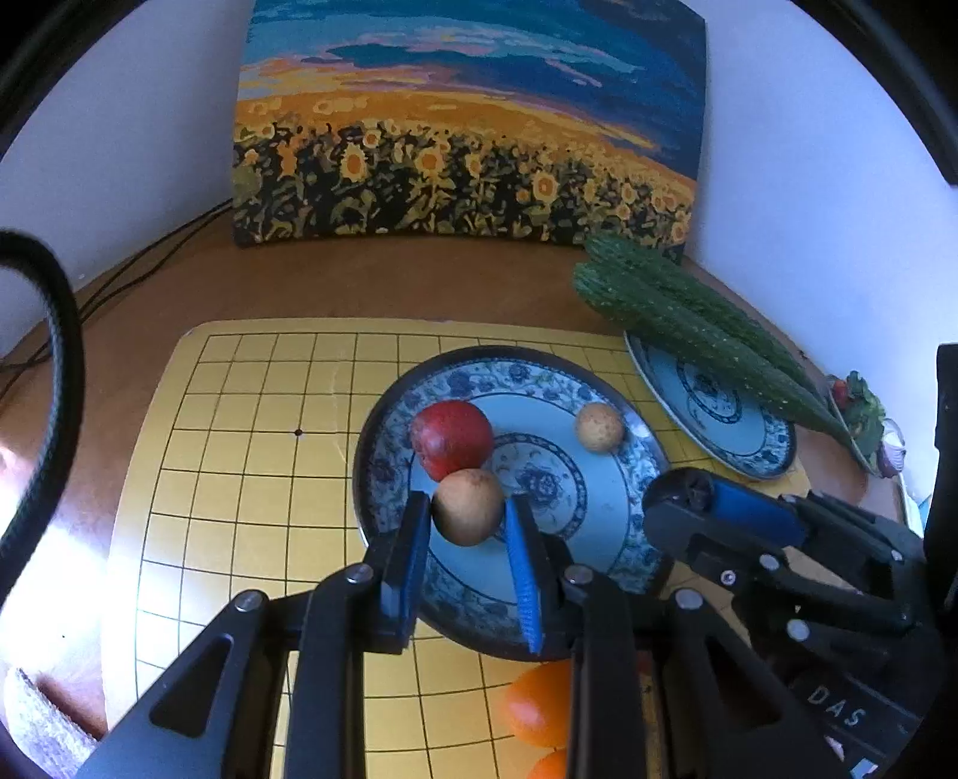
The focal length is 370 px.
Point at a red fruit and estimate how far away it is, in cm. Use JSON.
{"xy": [450, 434], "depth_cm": 13.5}
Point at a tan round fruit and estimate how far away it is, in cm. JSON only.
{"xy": [467, 501], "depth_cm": 11.5}
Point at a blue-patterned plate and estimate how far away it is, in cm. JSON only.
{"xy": [587, 498], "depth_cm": 15.8}
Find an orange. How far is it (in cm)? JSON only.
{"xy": [537, 701], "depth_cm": 8.3}
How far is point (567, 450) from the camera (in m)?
0.17
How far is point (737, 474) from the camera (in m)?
0.19
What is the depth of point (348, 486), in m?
0.14
